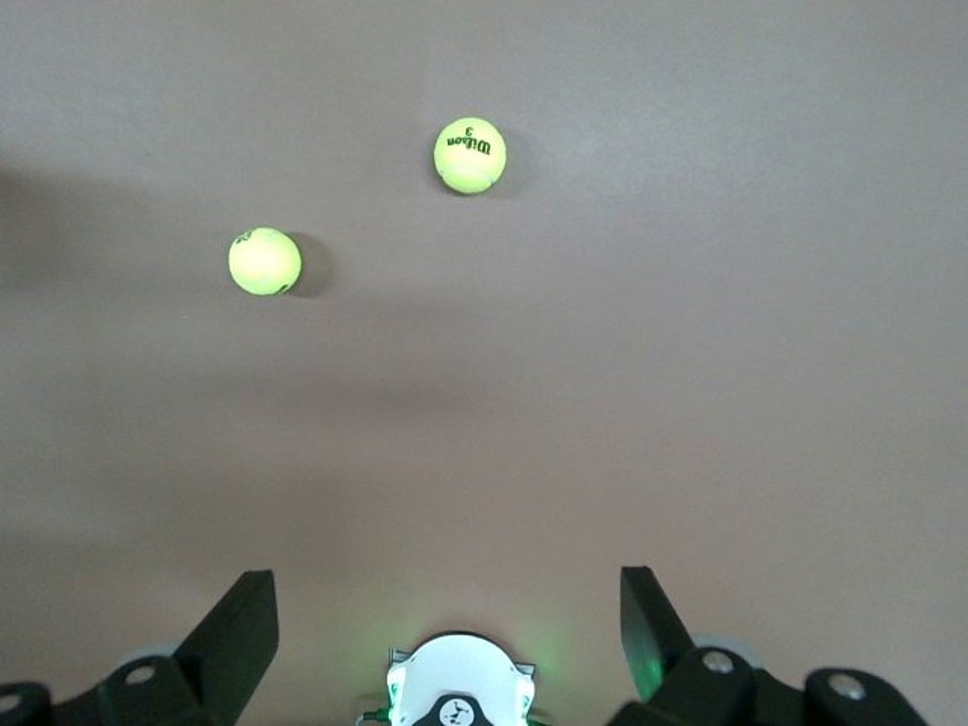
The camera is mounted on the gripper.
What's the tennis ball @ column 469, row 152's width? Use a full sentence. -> A gripper closing on the tennis ball @ column 469, row 152 needs an opening of about 2.6 inches.
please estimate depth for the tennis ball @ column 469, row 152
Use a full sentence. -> The tennis ball @ column 469, row 152 is at a depth of 21.0 inches.
